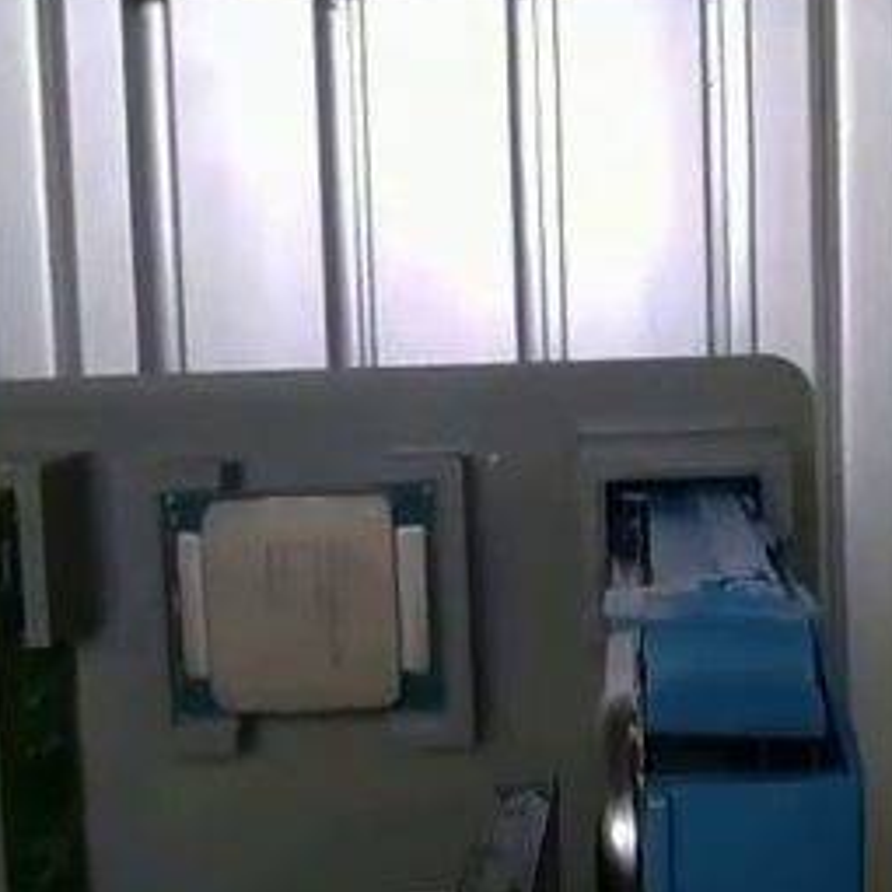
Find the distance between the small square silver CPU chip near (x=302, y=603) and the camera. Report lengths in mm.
266 mm
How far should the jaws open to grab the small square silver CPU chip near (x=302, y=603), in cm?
3.7 cm
